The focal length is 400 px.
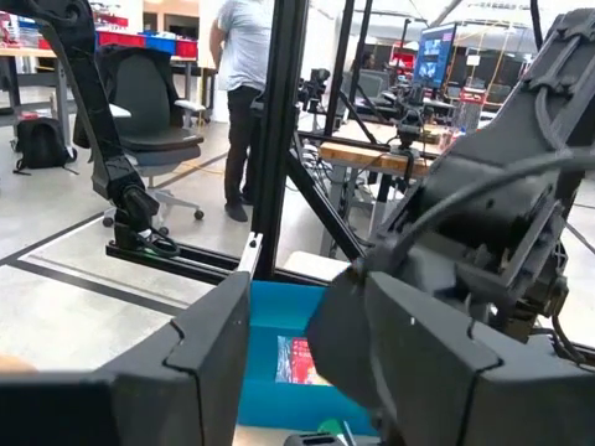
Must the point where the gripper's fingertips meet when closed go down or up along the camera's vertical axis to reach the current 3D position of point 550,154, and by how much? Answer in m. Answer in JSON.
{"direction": "up", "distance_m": 0.056}

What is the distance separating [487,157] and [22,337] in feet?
6.35

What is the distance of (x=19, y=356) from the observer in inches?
60.16

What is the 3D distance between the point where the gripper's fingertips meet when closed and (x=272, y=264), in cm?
50.2

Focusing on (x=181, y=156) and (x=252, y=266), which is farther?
(x=181, y=156)

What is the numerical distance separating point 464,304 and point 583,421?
0.18 metres

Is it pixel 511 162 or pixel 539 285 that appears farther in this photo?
pixel 539 285

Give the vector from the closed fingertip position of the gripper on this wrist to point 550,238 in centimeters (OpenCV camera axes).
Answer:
(13.7, -0.9, 12.2)

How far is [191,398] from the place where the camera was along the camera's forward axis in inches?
2.17

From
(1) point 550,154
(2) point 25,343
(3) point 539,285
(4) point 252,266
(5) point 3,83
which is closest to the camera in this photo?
(1) point 550,154

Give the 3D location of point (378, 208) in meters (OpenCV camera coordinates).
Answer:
(0.607, -0.109, 3.091)

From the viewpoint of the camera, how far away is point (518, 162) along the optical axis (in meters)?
0.25

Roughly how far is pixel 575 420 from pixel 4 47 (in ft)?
13.08

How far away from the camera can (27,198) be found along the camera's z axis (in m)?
2.86

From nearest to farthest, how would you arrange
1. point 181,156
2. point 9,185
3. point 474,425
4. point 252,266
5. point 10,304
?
point 474,425 < point 252,266 < point 10,304 < point 181,156 < point 9,185

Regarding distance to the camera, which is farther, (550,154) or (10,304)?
(10,304)

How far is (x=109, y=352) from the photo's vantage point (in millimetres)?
1625

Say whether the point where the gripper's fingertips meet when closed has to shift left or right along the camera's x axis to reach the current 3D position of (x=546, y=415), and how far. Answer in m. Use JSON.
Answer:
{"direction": "right", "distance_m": 0.024}

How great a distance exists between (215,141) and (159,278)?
10.197 ft

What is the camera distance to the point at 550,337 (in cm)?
61.5

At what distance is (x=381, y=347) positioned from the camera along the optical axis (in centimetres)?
9.7

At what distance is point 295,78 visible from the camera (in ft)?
1.68

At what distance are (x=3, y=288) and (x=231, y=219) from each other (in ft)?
4.88

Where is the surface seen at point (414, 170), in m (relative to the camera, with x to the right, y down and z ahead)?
(0.490, -0.223, 1.725)

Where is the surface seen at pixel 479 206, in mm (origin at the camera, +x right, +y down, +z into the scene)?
(106, -10, 241)

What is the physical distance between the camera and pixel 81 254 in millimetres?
2279

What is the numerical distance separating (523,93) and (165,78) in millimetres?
2802
